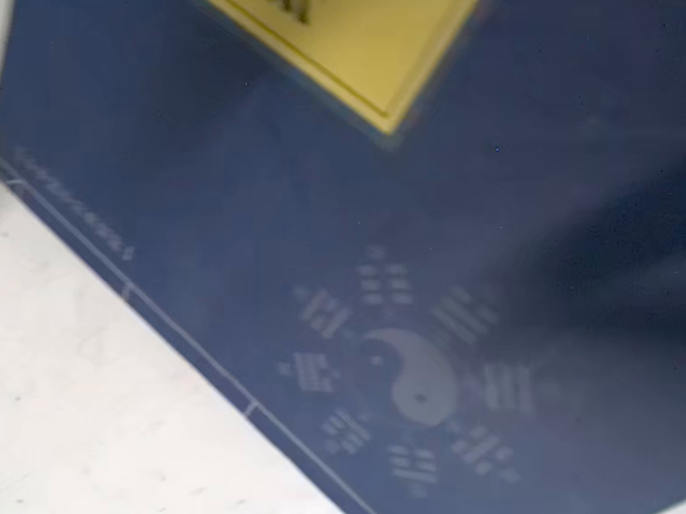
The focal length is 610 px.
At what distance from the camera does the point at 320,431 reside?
0.160 meters

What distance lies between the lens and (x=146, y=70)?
0.445 feet

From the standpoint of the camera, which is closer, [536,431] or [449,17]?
[449,17]

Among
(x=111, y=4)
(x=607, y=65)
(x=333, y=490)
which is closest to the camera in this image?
(x=607, y=65)

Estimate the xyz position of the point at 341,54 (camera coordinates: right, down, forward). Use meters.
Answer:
(-0.002, -0.034, 0.121)

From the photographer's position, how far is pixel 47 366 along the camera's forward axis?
0.206 meters

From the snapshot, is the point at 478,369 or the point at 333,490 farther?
the point at 333,490

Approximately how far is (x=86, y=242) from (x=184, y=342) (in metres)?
0.040

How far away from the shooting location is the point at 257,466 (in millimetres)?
187

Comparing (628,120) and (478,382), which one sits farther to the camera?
(478,382)

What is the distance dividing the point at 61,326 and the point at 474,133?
149mm

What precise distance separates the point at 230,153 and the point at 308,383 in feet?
0.185

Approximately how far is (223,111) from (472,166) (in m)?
0.050

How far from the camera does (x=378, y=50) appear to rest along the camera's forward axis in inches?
4.67

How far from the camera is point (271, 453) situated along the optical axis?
0.185m

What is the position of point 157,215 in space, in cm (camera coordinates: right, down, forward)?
(-4.7, -1.0, 15.0)

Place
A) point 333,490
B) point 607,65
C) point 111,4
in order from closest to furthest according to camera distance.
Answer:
point 607,65
point 111,4
point 333,490

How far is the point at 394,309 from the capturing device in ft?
0.458

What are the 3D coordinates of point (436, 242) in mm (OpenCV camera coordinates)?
(16, -2, 131)

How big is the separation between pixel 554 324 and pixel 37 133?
5.10 inches

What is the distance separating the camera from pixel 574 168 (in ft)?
0.385

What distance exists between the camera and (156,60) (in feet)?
0.440
